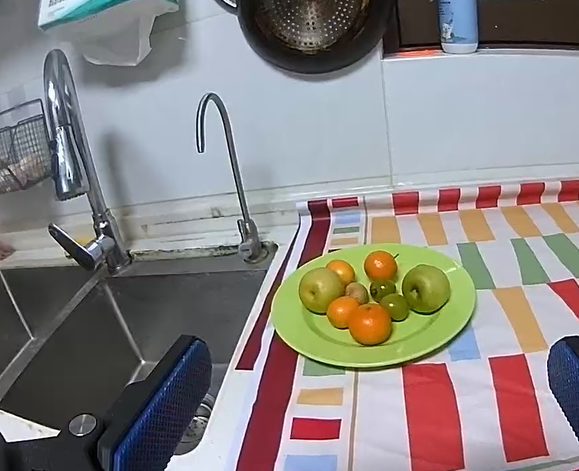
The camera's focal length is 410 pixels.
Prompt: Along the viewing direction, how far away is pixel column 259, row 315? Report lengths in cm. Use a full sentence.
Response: The camera sees pixel column 259, row 315 at a depth of 47.4cm.

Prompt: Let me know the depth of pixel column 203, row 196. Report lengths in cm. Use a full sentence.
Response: In camera coordinates, pixel column 203, row 196 has a depth of 72.1cm.

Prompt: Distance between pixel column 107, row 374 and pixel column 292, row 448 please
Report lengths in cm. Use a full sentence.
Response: As the crow flies, pixel column 107, row 374 to pixel column 292, row 448 is 27.8cm.

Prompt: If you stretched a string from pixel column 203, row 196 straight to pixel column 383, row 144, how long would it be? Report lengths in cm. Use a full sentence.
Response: distance from pixel column 203, row 196 to pixel column 383, row 144 is roughly 32.7cm

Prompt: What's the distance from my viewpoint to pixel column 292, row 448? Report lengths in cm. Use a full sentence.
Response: The camera is separated from pixel column 292, row 448 by 29.8cm.

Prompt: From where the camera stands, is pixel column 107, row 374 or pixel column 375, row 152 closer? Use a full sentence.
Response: Of pixel column 107, row 374 and pixel column 375, row 152, the lower depth value goes to pixel column 107, row 374.

